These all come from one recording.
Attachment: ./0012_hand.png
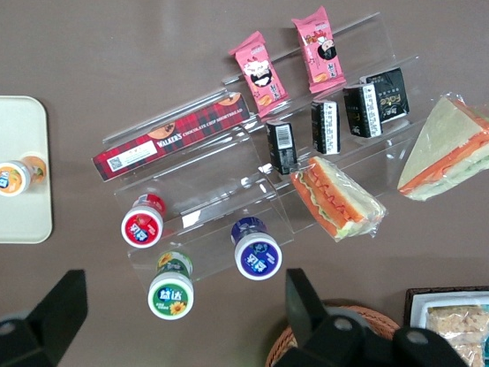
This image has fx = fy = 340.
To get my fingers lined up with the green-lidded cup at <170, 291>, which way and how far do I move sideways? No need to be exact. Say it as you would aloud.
Four centimetres left.

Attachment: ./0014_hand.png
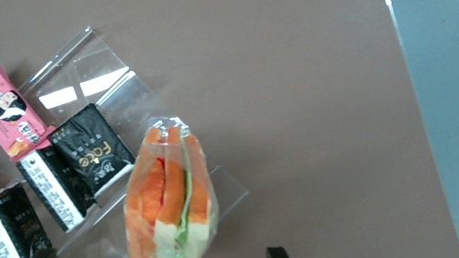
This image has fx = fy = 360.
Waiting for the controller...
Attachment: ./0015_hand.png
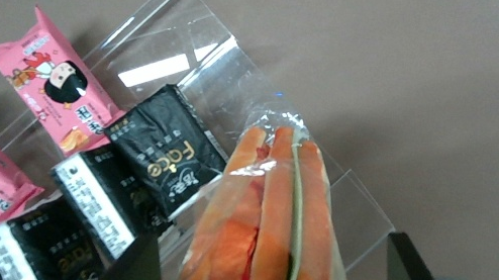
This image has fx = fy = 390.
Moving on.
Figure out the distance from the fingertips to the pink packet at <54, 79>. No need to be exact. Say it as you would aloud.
Twenty-four centimetres.

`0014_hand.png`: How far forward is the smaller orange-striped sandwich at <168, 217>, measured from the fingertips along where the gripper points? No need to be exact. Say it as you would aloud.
Five centimetres.

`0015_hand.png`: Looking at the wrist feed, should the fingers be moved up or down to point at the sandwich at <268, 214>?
Up.

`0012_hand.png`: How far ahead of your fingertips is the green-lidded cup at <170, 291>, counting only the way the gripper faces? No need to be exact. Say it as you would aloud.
Twenty-three centimetres.

